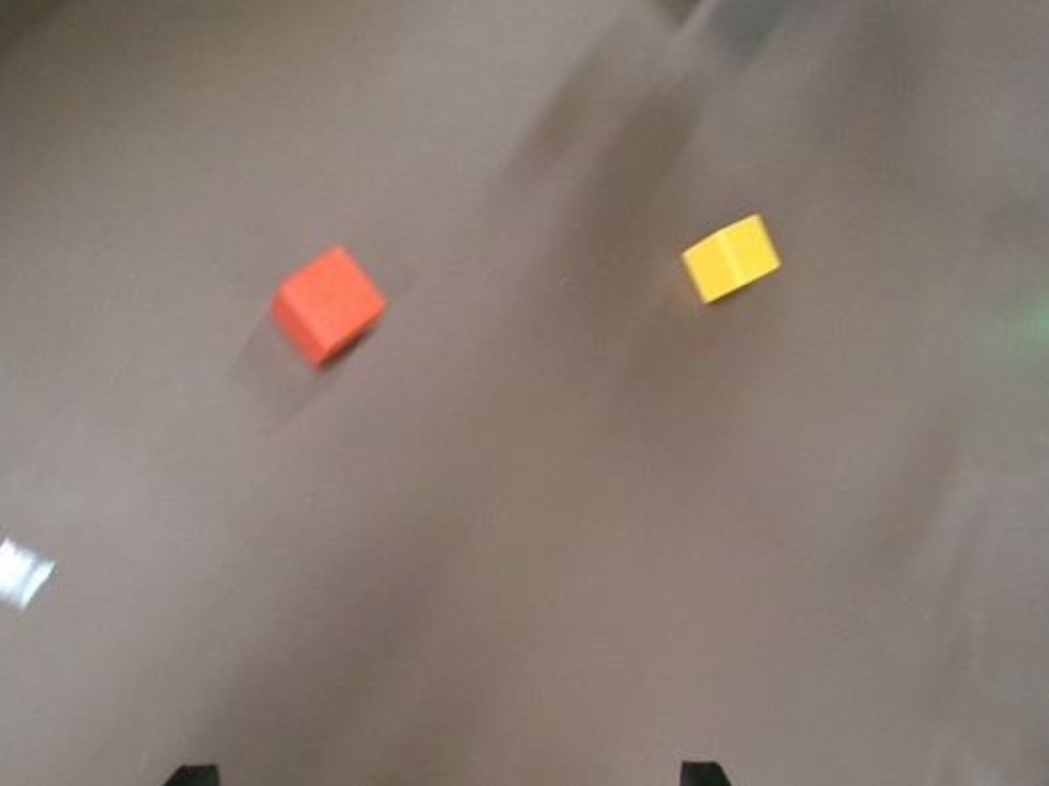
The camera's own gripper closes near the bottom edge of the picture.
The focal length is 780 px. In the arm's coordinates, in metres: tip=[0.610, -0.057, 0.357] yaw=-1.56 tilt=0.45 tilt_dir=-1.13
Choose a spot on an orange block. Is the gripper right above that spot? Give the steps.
Orange block: at (327, 301)
Where the gripper would land: (261, 636)
Offset right in the image: about 0.035 m
Offset up in the image: about 0.214 m
Image right, in the arm's axes = (cos(yaw), sin(yaw)) = (cos(-1.56), sin(-1.56)) = (0.011, -1.000)
Image up, in the arm's axes = (-sin(yaw), cos(yaw)) = (1.000, 0.011)
Move = offset right * image right + offset up * image up = 0.035 * (0.011, -1.000) + 0.214 * (1.000, 0.011) = (0.214, -0.033) m
Goal = tip + move = (0.610, -0.057) + (0.214, -0.033) = (0.824, -0.090) m
Distance to move = sqrt(0.214^2 + (-0.033)^2) = 0.217 m
Lined up (within 0.02 m)? 0.217 >= 0.02, so no
